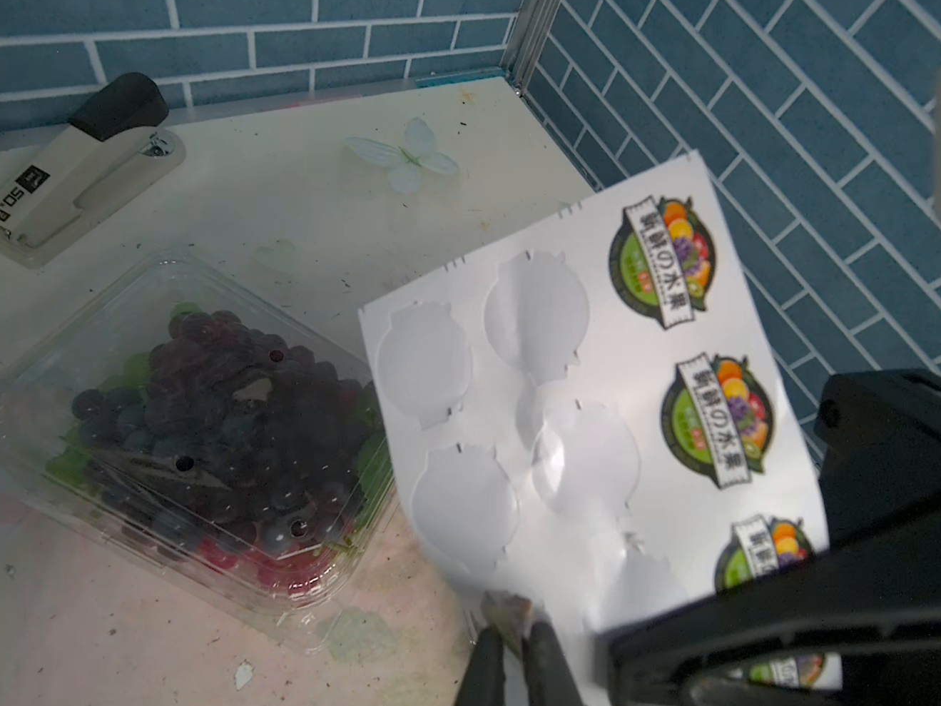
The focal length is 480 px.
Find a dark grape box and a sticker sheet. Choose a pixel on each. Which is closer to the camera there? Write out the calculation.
Dark grape box: at (185, 424), depth: about 25.3 cm
Sticker sheet: at (604, 472), depth: about 9.2 cm
Depths: 9.2 < 25.3
Closer to the camera: sticker sheet
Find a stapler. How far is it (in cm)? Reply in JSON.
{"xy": [114, 150], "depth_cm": 34.9}
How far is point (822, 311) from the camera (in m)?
0.534
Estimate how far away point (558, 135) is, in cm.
69.7
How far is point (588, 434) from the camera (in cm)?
9.2
